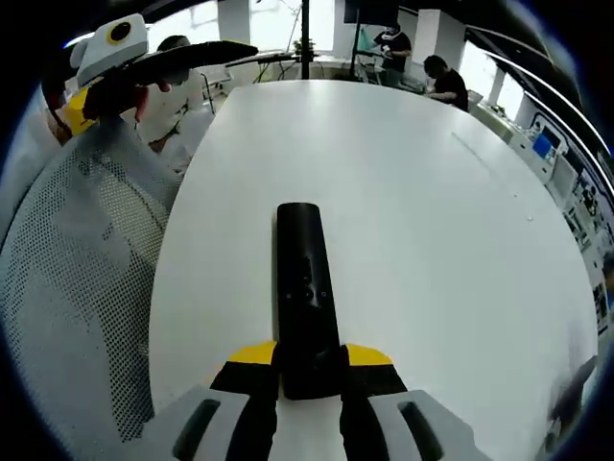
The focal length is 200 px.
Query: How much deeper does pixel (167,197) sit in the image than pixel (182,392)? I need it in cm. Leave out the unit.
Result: 10.8
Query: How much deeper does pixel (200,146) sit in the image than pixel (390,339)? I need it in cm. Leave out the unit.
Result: 14.2
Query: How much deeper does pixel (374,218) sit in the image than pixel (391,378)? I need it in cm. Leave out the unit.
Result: 11.7
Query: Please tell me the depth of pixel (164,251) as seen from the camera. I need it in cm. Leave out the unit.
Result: 15.8
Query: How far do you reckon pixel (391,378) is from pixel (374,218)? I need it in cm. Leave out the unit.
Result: 14.5
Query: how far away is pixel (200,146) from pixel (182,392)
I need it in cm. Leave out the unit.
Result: 32.6
